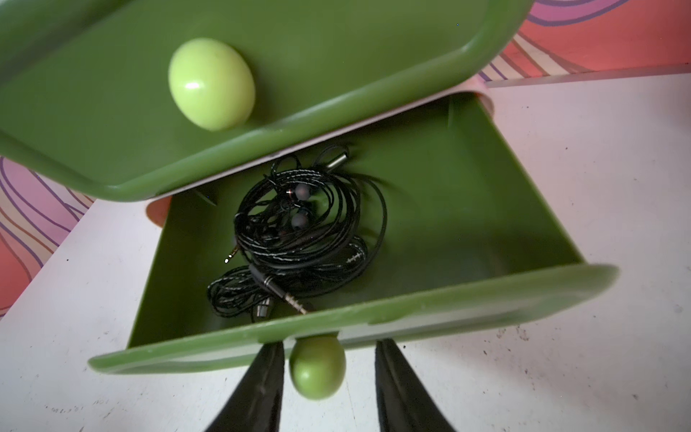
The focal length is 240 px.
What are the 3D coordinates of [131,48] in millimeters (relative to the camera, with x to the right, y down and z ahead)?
(-63, -49, 76)

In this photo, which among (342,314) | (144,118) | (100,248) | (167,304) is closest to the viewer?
(342,314)

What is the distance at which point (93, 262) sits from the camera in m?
0.40

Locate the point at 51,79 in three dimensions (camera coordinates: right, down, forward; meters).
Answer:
(-0.094, -0.042, 0.080)

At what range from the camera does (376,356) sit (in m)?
0.10

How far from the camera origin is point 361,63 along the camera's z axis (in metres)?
0.08

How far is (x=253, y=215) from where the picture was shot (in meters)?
0.17

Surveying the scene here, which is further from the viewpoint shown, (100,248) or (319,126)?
(100,248)

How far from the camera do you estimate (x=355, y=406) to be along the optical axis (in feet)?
0.61

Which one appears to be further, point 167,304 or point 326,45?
point 167,304

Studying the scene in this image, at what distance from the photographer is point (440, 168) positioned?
0.14 meters

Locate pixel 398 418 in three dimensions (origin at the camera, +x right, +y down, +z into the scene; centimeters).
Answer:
(1.8, 5.2, 6.7)

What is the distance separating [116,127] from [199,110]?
53mm

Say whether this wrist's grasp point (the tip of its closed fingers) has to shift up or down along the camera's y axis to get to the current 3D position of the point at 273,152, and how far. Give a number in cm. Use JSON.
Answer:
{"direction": "up", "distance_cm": 7.7}

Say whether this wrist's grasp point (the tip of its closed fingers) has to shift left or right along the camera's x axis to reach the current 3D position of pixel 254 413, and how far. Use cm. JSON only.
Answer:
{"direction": "left", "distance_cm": 2.1}

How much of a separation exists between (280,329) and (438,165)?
120mm

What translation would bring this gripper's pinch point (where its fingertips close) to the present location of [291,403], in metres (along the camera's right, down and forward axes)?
(-0.035, 0.095, 0.107)

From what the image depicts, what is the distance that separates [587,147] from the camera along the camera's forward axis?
219 mm

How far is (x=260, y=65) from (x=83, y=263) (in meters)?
0.52

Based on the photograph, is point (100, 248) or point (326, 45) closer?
point (326, 45)

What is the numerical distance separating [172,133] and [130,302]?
33.5cm

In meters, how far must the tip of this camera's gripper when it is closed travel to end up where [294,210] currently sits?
0.09

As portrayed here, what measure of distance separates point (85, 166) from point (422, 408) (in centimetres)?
15.5

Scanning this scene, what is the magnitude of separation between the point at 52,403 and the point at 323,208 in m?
0.41

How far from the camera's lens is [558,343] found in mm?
165

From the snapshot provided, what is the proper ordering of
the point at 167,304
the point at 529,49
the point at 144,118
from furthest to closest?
the point at 529,49
the point at 167,304
the point at 144,118

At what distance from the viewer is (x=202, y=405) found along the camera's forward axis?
0.23 m
